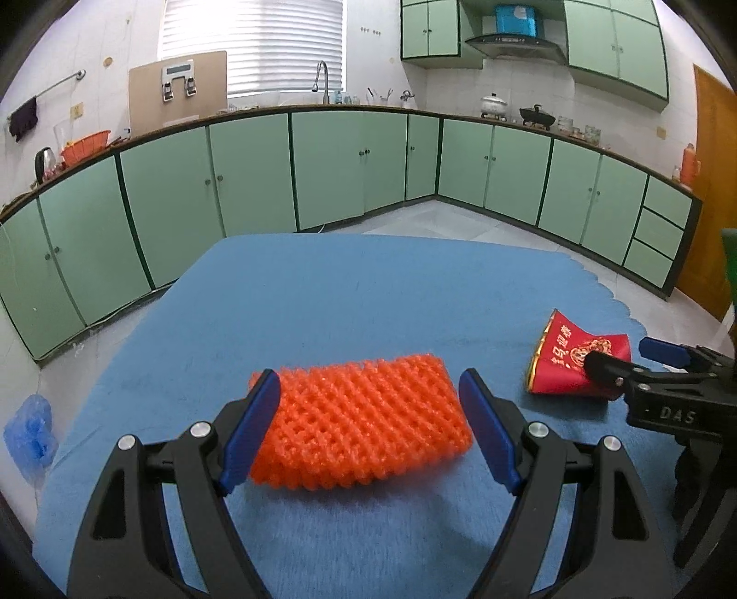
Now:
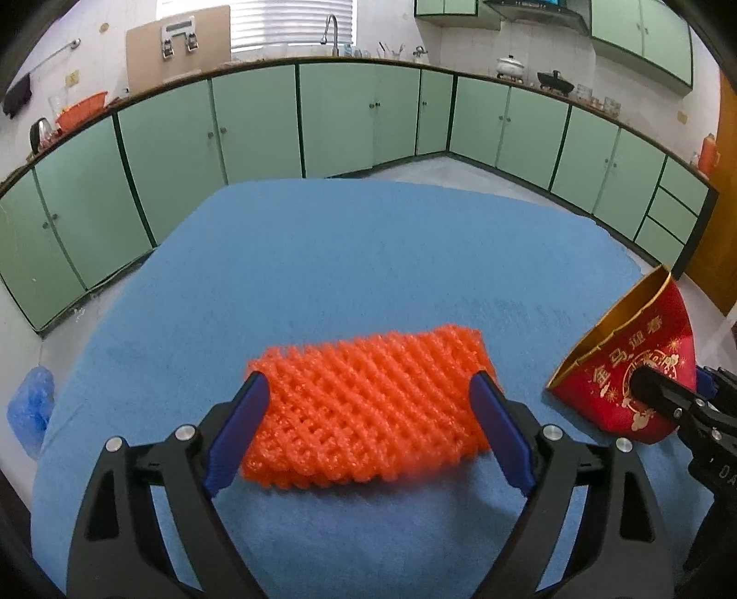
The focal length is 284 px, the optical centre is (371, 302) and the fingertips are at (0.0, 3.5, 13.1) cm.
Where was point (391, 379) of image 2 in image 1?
[366, 396]
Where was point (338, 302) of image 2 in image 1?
[323, 340]
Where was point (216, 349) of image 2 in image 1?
[218, 379]
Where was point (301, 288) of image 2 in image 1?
[291, 329]
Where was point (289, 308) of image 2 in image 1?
[281, 346]
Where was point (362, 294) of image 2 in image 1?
[344, 332]
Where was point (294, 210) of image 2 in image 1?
[287, 261]
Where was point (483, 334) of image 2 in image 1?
[445, 362]
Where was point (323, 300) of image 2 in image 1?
[310, 338]
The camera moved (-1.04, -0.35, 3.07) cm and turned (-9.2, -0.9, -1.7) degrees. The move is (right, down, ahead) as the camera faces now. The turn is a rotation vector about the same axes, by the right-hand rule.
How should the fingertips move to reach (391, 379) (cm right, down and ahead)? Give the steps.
In image 1: (366, 396)
Lens distortion: too large to triangulate
Estimated depth ≈ 11.9 cm
Right of the camera = (x - centre x) * depth / focal length = (391 - 371) * 11.9 / 284 = 0.8 cm
Down from the camera = (y - centre y) * depth / focal length = (379 - 302) * 11.9 / 284 = 3.2 cm
From the fingertips = (right, down, depth) - fingertips = (0.8, 3.2, 11.9) - (0.0, 3.5, 13.1) = (0.8, -0.3, -1.2) cm
Between the fingers? yes
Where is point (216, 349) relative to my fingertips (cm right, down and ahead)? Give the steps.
In image 1: (218, 379)
Lens distortion: too large to triangulate
Estimated depth ≈ 15.9 cm
Right of the camera ≈ -9.9 cm
Down from the camera ≈ 3.0 cm
From the fingertips = (right, down, depth) - fingertips = (-9.9, 3.0, 15.9) - (0.0, 3.5, 13.1) = (-9.9, -0.5, 2.8) cm
Between the fingers? no
